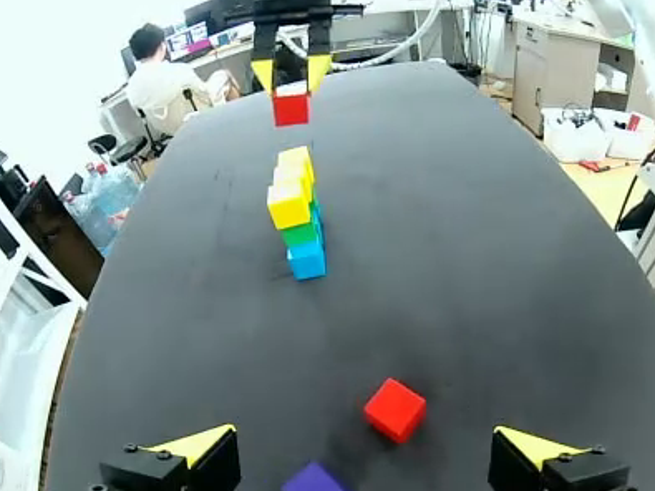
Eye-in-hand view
<question>Camera distance of the point at (373,345) (centimetres)? Tell me briefly.</question>
<answer>27.5 cm from the camera.</answer>
<question>So how far away from us is the purple cube located at (315,490) in this picture (centimetres)? Tell me briefly.</question>
<answer>The camera is 17.6 cm from the purple cube located at (315,490).</answer>
<question>How much farther from the viewer is the point at (82,234) than the point at (291,417) (centimetres)? Tell me briefly.</question>
<answer>Just about 137.6 cm.</answer>
<question>Please estimate how far the point at (506,284) lies from the purple cube located at (315,490). I need it in centimetres. Tell me briefly.</question>
<answer>It comes to 23.6 cm.</answer>
<question>the point at (506,284) further than 58 cm from cam
Write 1 for yes and 0 for no.</question>
<answer>0</answer>
<question>Is the point at (644,427) less than 35 cm away from where the picture was taken? Write 1 for yes and 0 for no.</question>
<answer>1</answer>
